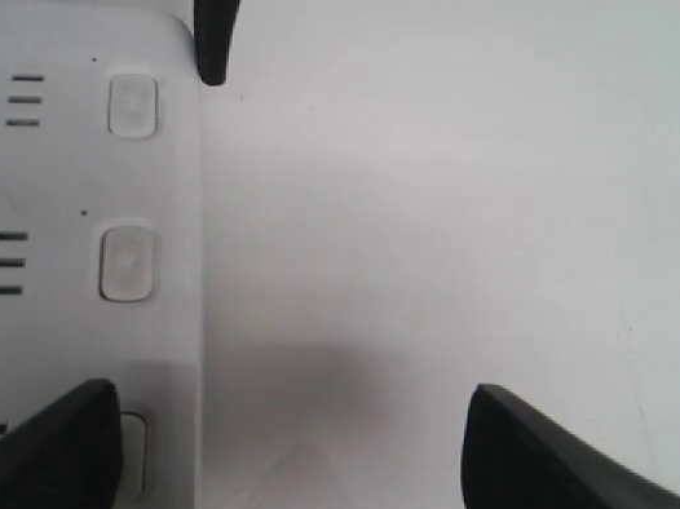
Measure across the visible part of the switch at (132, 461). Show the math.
True size ≈ 1.6 cm
Edge pixels: (131, 502), (134, 413)
Apparent size = sqrt((134 - 131)^2 + (502 - 413)^2) = 89 px
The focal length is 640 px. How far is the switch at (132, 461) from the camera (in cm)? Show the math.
Distance = focal length * true size / apparent size = 640 * 1.6 / 89 = 11.5 cm
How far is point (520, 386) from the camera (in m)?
0.16
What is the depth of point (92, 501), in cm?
10.7
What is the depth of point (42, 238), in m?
0.14
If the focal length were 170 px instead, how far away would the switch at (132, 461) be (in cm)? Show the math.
Distance = focal length * true size / apparent size = 170 * 1.6 / 89 = 3.1 cm
